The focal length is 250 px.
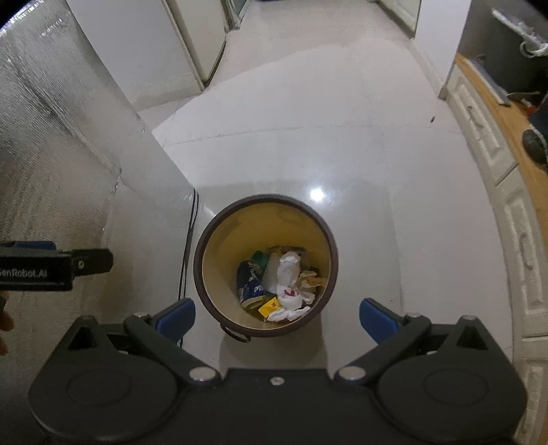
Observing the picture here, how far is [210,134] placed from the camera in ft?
2.89

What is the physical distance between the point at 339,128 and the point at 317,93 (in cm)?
21.3

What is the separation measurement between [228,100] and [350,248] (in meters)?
0.77

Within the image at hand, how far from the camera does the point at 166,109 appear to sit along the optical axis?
0.98m

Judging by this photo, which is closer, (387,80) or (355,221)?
(355,221)

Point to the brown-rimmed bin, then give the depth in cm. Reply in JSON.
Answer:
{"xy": [206, 246], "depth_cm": 45.4}

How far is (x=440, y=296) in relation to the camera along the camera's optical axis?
1.933ft

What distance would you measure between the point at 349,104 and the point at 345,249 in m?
0.57

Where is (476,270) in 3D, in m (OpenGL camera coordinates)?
(0.585, -0.097, -0.592)

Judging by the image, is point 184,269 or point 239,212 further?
point 184,269

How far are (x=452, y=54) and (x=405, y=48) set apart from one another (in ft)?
1.59

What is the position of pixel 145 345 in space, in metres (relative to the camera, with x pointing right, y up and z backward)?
(-0.041, -0.033, -0.066)

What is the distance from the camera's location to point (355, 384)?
0.05 m

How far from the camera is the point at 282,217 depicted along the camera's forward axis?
50.7 cm

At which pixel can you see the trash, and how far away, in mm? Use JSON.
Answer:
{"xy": [284, 281], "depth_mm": 527}

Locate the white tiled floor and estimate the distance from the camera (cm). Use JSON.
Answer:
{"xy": [360, 137], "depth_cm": 79.1}

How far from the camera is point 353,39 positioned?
1.04m

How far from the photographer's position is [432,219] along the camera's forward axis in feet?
2.18

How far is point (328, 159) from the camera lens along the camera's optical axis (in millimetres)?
773

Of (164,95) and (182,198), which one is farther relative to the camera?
(164,95)
